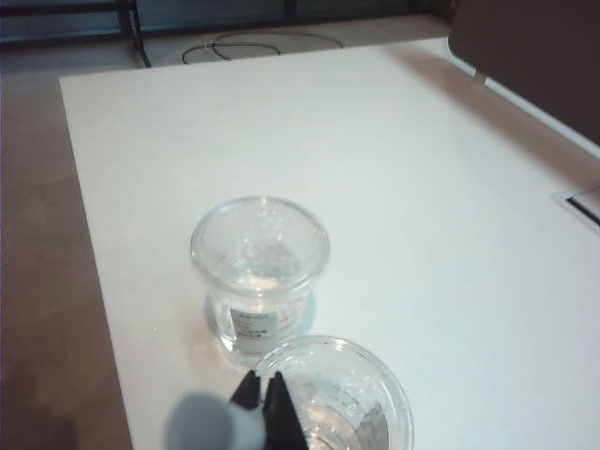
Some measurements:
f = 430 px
Estimate the camera's range to the small coffee cup at (361,394). Give it in metres.
about 0.233 m

For this image, is point (147,337) less than 0.6 m away from the camera?
yes

What's the camera depth reading for point (66,306) (metres)?
about 1.261 m

Tell me how far into the scene point (197,286) sits, measured from the camera. Give it in metres.
about 0.413 m

Report the depth value at point (446,202). Give it in metres.
about 0.542 m

Taking 2.2 m as the threshold, is point (15,332) beyond it from the camera?
no

Estimate the camera's range to point (497,51). Give it in metres.
about 0.752 m

